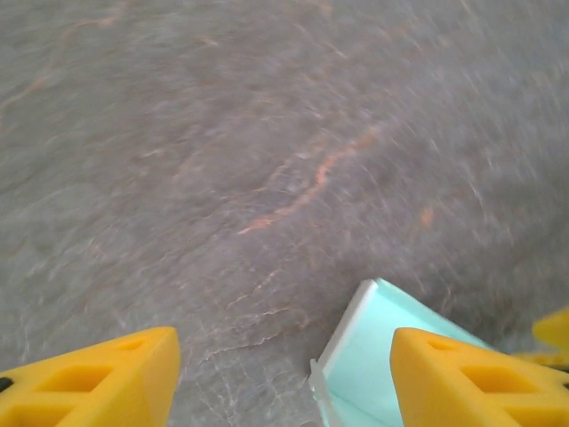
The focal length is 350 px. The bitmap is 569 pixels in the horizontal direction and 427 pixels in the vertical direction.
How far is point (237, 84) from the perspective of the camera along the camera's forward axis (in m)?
0.37

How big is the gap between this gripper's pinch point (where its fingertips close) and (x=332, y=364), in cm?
23.4

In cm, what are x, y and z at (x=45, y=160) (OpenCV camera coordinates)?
(-23.1, -5.3, 34.1)

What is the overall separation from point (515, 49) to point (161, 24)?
0.40 metres

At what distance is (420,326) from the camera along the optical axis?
32.4 centimetres

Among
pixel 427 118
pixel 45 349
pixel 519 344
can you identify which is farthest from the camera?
pixel 427 118

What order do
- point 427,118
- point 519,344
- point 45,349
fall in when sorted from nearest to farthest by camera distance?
point 45,349, point 519,344, point 427,118

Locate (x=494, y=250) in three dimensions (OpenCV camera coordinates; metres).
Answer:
(0.214, 0.036, 0.346)

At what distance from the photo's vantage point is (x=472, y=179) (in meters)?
0.36

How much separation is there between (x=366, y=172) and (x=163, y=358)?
0.31 metres

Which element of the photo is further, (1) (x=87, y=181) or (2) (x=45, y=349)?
(1) (x=87, y=181)

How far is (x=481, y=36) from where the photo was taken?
403 millimetres

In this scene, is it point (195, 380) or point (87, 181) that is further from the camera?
point (87, 181)

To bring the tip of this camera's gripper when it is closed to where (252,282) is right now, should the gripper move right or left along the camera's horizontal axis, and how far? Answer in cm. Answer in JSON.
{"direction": "left", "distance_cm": 2.7}

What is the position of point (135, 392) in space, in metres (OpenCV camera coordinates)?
(-0.029, 0.035, 0.069)

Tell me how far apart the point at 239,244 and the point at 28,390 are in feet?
0.90

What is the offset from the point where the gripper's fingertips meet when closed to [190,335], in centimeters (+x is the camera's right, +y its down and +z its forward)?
(-8.1, 7.4, 21.9)

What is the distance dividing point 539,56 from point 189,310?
1.557ft

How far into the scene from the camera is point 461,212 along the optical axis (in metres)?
0.35

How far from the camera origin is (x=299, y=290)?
32.7cm

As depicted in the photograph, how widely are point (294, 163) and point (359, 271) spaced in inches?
4.90

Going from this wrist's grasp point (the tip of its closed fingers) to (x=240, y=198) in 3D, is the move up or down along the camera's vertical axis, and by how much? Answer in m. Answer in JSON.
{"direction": "up", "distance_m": 0.050}

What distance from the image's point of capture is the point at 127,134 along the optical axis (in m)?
0.35

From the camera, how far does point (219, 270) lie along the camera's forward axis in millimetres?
327

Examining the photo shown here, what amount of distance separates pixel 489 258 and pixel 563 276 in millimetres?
76

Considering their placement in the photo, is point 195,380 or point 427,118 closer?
point 195,380

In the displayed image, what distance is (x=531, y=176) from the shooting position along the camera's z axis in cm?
36.6
